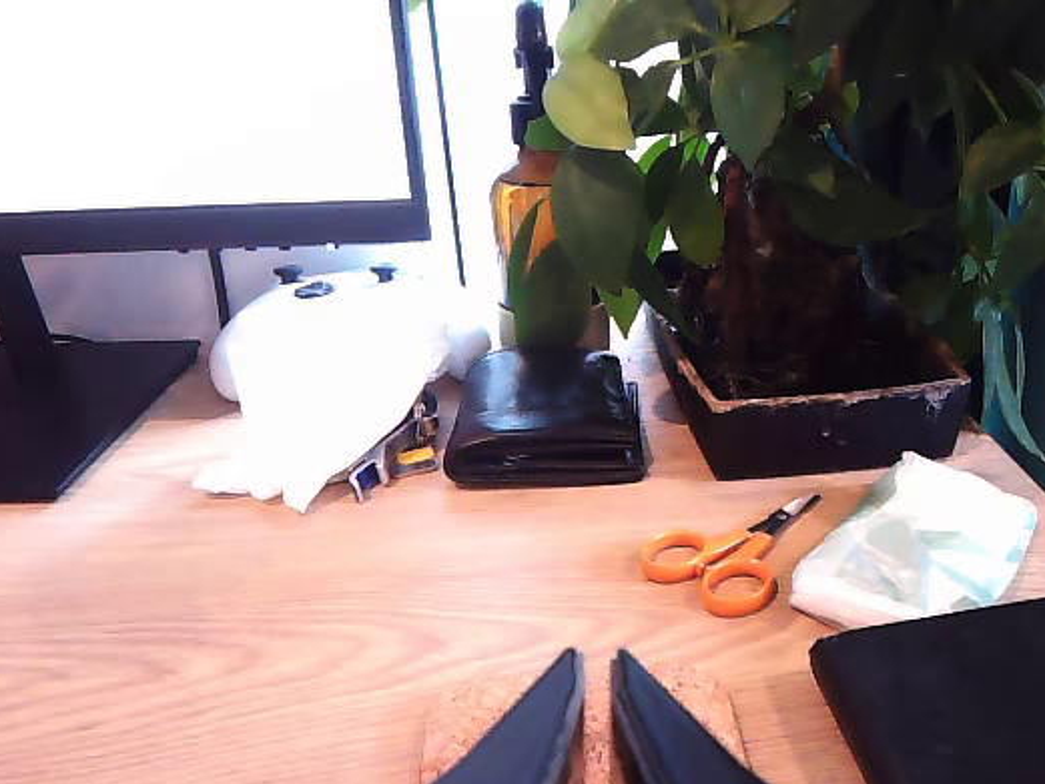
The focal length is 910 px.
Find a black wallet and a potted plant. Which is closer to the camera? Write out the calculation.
Black wallet: pixel (548, 416), depth ≈ 43.3 cm
Potted plant: pixel (771, 105), depth ≈ 32.5 cm
Compare the depths: 32.5 < 43.3
Closer to the camera: potted plant
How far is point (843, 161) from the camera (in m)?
0.378
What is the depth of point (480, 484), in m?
0.431
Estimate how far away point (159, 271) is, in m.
0.581
